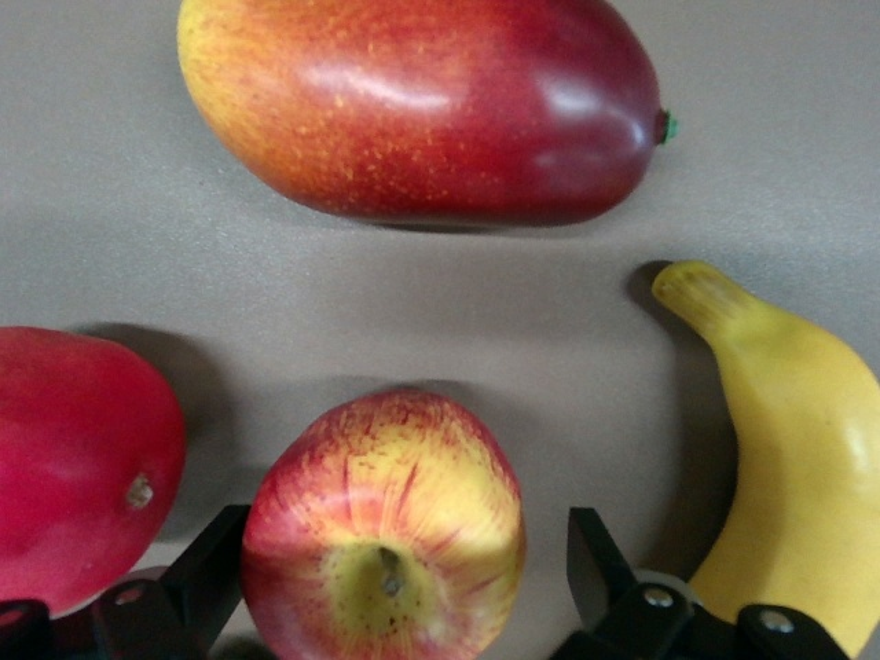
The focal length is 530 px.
In gripper coordinates, how is the bright red fruit @ (x=74, y=468) offset from the fingertips (mm)? 74 to the left, 36 up and 40 back
